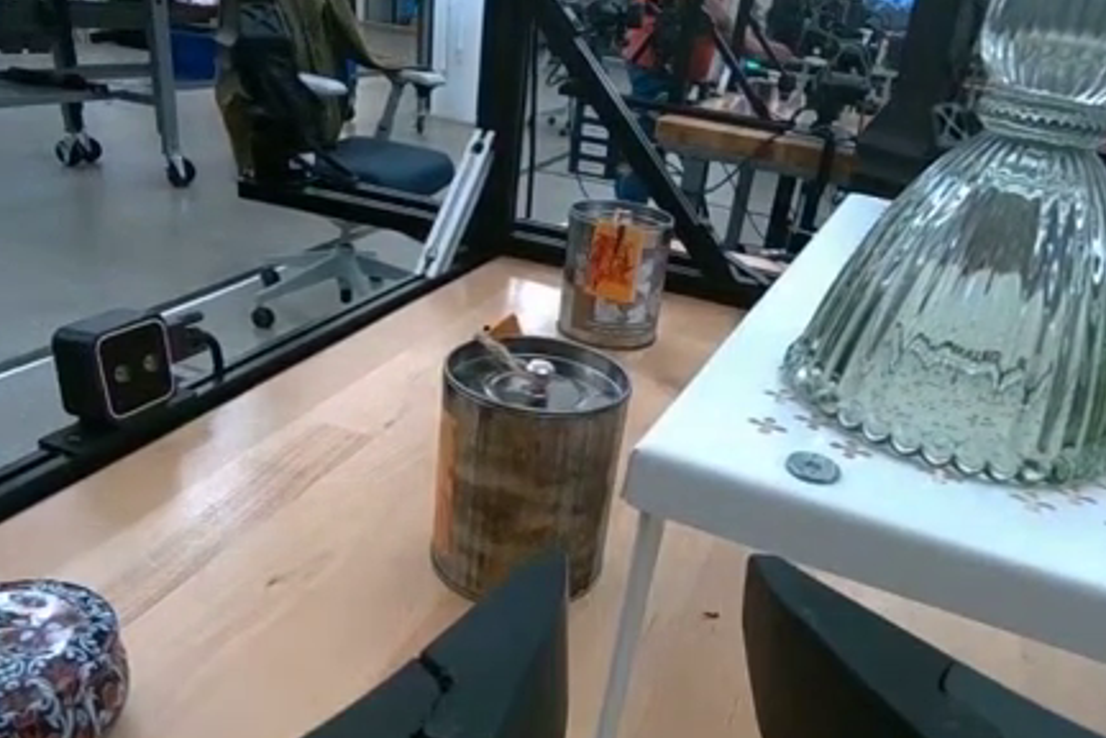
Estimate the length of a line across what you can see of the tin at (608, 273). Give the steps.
Physical size ≈ 7.0 cm
Endpoints: (563, 269), (663, 279)
Apparent size = √((663 − 563)² + (279 − 269)²) = 100 px
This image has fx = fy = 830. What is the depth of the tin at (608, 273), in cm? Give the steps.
Depth = focal length × physical size / apparent size = 830 × 7.0 / 100 = 58.1 cm
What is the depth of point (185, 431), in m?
0.434
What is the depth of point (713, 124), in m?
1.897
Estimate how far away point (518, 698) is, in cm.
6.8
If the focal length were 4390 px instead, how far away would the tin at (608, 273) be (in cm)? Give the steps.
Depth = focal length × physical size / apparent size = 4390 × 7.0 / 100 = 307.3 cm
